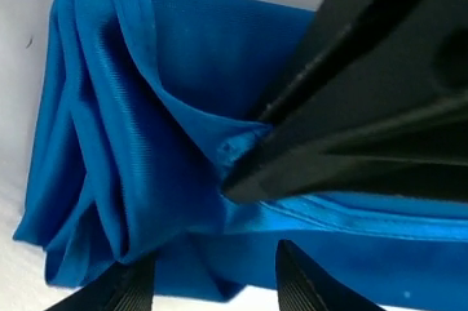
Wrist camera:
the cloth @ (133, 111) L/R: left
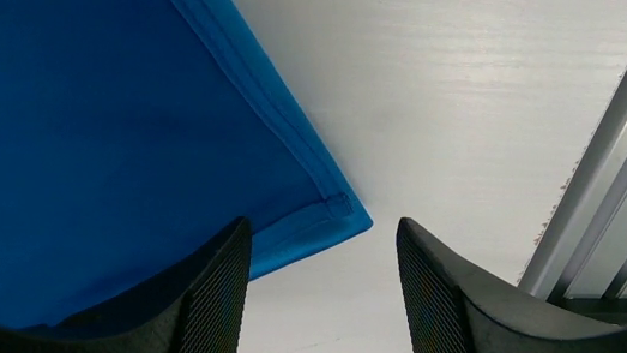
the napkin @ (94, 84) L/R: left
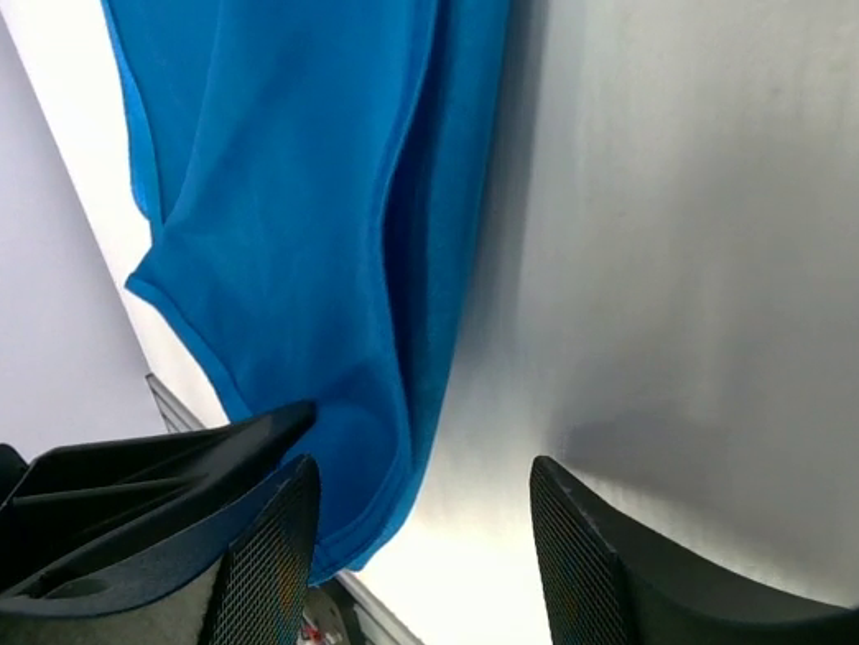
the napkin @ (318, 216) L/R: left
